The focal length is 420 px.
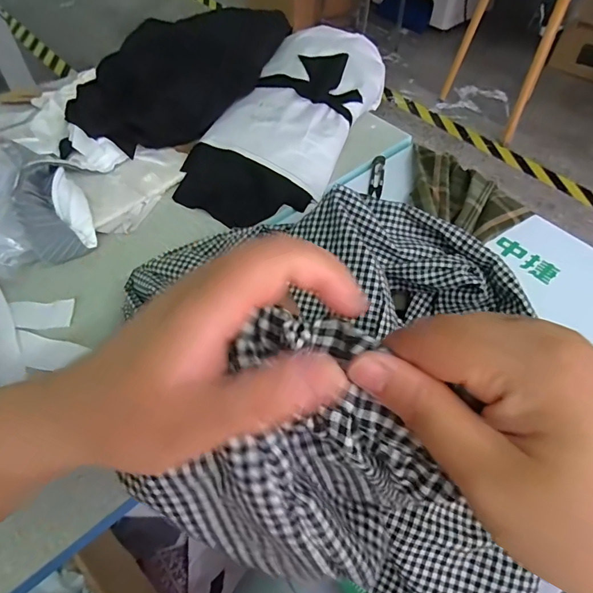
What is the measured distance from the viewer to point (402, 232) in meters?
0.44

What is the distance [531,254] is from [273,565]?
525 millimetres

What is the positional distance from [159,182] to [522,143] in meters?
2.14

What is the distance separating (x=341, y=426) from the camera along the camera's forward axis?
16.5 centimetres

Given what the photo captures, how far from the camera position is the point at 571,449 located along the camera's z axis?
0.12 metres

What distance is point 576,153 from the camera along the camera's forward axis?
211.5 centimetres

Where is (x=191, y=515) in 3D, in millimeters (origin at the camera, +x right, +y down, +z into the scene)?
(-53, 112, 215)

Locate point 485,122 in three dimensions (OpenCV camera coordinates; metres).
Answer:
(0.978, -0.899, 2.176)

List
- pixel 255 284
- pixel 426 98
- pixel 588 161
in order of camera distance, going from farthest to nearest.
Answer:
pixel 426 98 > pixel 588 161 > pixel 255 284

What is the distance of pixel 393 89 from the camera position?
93.60 inches

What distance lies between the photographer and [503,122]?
212.8 cm

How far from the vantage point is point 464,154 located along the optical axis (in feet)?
6.79

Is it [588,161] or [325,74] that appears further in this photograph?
[588,161]

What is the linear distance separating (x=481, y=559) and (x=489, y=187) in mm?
502

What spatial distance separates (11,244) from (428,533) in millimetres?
544

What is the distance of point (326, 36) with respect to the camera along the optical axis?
768 millimetres

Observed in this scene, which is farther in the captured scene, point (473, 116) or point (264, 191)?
point (473, 116)

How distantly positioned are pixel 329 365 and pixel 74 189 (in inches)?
22.73

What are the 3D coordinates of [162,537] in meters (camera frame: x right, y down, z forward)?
(-0.322, 0.581, 1.014)

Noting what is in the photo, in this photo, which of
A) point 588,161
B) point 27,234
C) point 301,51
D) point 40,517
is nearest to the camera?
point 40,517

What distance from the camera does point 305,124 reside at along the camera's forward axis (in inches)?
25.92

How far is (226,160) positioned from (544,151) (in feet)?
6.77

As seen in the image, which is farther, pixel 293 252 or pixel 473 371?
pixel 293 252
